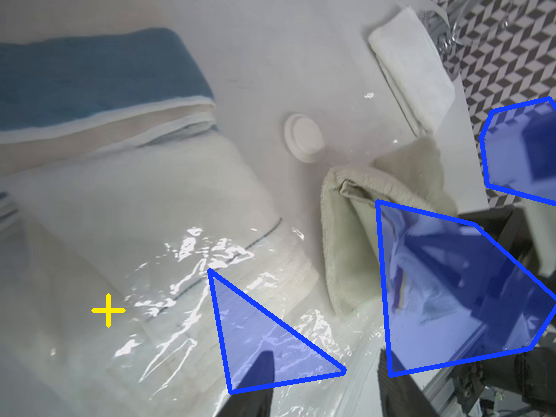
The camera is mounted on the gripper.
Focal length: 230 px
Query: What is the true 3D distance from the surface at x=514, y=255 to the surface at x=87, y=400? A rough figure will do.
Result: 29 cm
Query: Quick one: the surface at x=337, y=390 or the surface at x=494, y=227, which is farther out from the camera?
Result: The surface at x=337, y=390
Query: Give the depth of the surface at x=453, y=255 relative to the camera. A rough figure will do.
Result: 18 cm
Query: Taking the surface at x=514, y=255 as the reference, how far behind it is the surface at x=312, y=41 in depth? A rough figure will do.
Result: 18 cm
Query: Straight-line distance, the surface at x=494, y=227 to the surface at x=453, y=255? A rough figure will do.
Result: 4 cm
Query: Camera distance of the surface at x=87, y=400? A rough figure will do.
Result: 14 cm
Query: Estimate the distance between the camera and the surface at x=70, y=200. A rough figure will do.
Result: 14 cm
